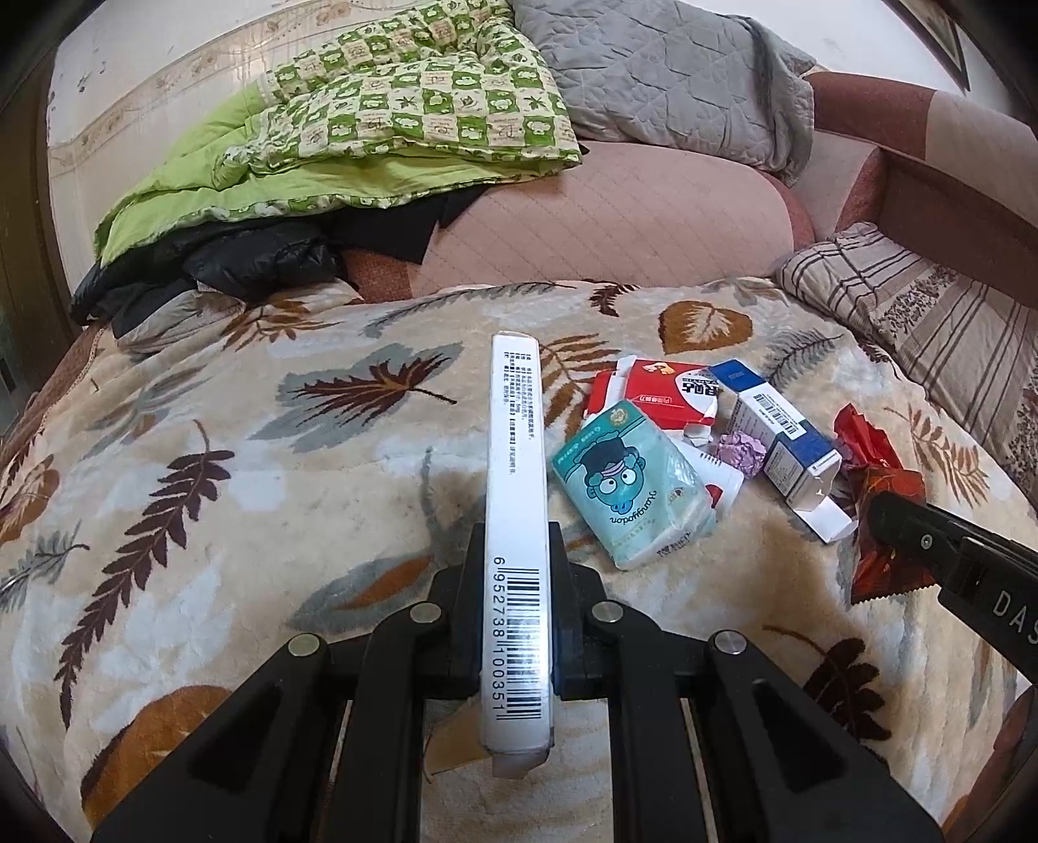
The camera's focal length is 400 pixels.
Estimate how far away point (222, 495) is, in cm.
19.2
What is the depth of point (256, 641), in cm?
13.0
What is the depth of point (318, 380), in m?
0.29
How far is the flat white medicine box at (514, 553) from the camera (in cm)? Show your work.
True size ≈ 1.4 cm
Endpoints: (484, 554), (549, 553)
Size in the image = √((549 − 484)² + (554 − 553)²) = 65 px
Depth = focal length × true size / size in the image = 400 × 1.4 / 65 = 8.6 cm
